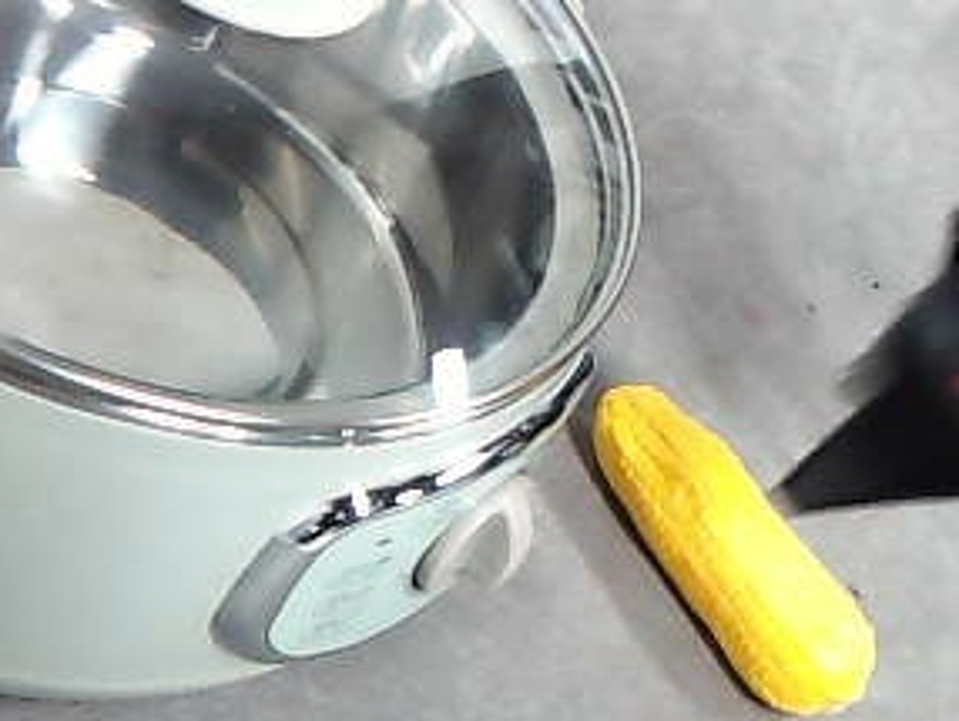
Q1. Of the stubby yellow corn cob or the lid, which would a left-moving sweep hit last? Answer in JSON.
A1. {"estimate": "the lid"}

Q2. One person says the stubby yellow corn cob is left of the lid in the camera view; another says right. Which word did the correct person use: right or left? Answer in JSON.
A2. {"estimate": "right"}

